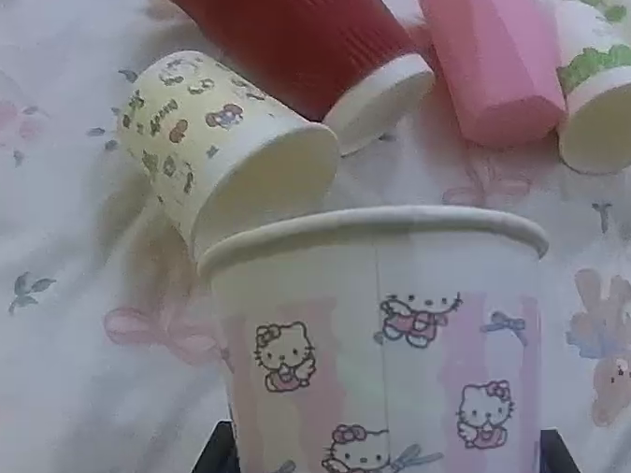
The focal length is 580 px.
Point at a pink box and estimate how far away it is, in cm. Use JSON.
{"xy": [488, 24], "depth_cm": 25.5}
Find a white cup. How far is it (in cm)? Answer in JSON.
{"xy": [618, 105], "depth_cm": 26.0}
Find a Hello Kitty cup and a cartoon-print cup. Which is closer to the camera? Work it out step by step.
Hello Kitty cup: at (380, 336), depth ≈ 8.3 cm
Cartoon-print cup: at (229, 159), depth ≈ 17.8 cm
Depths: 8.3 < 17.8
Closer to the camera: Hello Kitty cup
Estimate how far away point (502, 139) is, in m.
0.281
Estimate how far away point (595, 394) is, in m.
0.248
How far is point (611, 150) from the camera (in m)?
0.293
